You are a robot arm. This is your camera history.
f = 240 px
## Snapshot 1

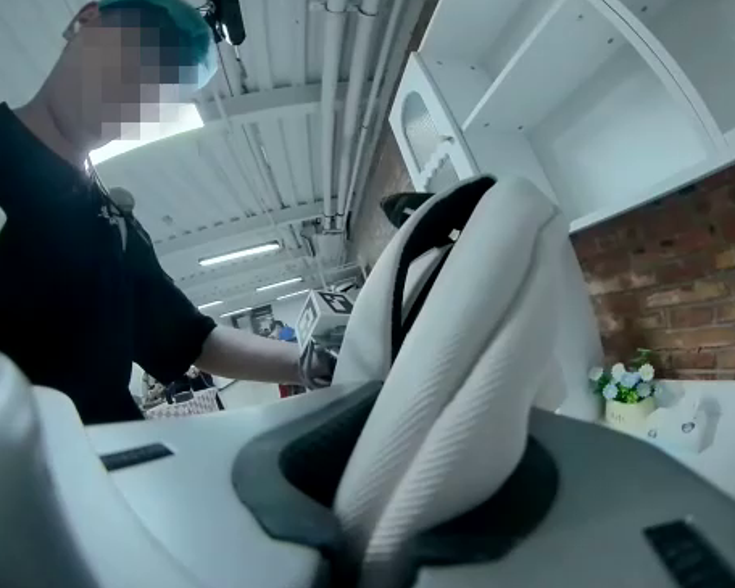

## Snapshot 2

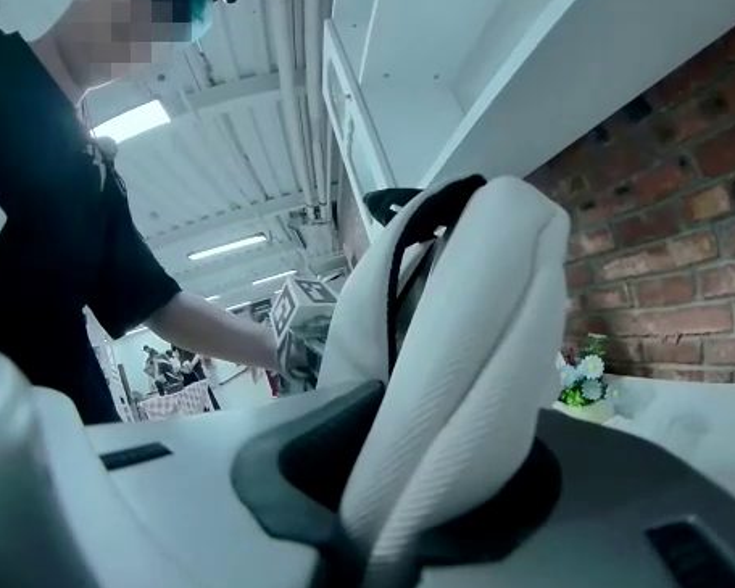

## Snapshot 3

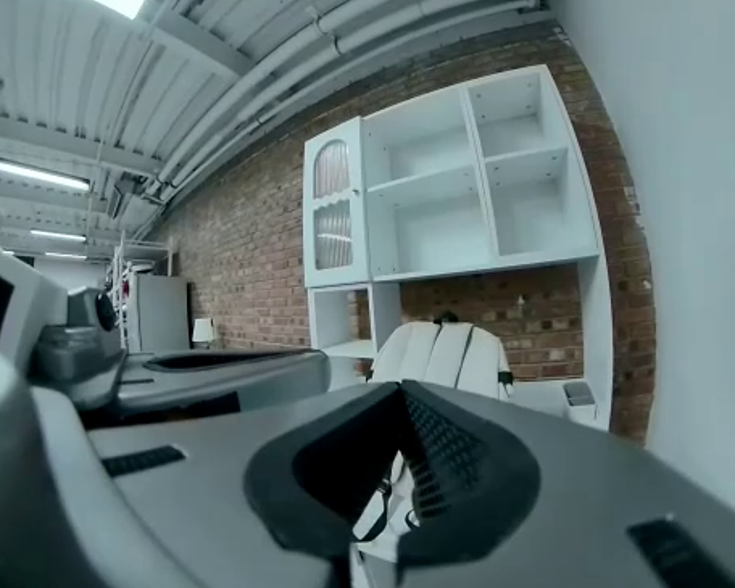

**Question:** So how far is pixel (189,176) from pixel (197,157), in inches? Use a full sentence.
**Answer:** Measured in 3D, the distance from pixel (189,176) to pixel (197,157) is 15.4 inches.

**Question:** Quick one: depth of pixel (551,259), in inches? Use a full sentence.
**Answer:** The camera's distance to pixel (551,259) comes out to 20.8 inches.

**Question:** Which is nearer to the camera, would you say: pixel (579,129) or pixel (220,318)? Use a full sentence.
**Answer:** Of pixel (579,129) and pixel (220,318), the shallower in depth is pixel (579,129).

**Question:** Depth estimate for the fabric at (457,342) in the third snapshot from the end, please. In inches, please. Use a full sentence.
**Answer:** Seen from the camera, the fabric at (457,342) in the third snapshot from the end lies at a depth of 2.8 inches.

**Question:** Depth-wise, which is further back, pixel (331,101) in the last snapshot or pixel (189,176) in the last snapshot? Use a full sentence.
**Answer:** Between pixel (331,101) in the last snapshot and pixel (189,176) in the last snapshot, the one lying at greater depth is pixel (189,176) in the last snapshot.

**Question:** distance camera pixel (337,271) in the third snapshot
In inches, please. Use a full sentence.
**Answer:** Pixel (337,271) in the third snapshot has a depth from the camera of 34.7 inches.

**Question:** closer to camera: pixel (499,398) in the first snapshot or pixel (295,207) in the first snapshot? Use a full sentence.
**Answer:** Between pixel (499,398) in the first snapshot and pixel (295,207) in the first snapshot, the one closer to the camera is pixel (499,398) in the first snapshot.

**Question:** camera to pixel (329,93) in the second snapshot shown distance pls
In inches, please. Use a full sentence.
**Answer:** Relative to the camera, pixel (329,93) in the second snapshot shown sits at a depth of 26.1 inches.

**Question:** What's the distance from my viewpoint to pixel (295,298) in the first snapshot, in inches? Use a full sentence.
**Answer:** Pixel (295,298) in the first snapshot has a depth from the camera of 157.0 inches.

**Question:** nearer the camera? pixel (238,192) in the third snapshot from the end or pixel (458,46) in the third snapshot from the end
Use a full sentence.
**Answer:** Looking at pixel (238,192) in the third snapshot from the end and pixel (458,46) in the third snapshot from the end, the camera sits closer to pixel (458,46) in the third snapshot from the end.

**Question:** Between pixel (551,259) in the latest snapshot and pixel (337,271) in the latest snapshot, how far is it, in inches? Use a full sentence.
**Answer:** The straight-line distance between pixel (337,271) in the latest snapshot and pixel (551,259) in the latest snapshot is 27.1 inches.

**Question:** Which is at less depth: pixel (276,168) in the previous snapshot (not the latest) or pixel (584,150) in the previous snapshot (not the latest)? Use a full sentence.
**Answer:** From the camera's viewpoint, the closer of pixel (276,168) in the previous snapshot (not the latest) and pixel (584,150) in the previous snapshot (not the latest) is pixel (584,150) in the previous snapshot (not the latest).

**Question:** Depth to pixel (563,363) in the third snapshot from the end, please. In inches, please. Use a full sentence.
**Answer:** Looking through the camera, pixel (563,363) in the third snapshot from the end is about 17.8 inches away.

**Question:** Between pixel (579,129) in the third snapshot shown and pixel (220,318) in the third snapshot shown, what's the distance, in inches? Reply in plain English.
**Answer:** Straight-line distance, pixel (579,129) in the third snapshot shown to pixel (220,318) in the third snapshot shown: 107.1 inches.

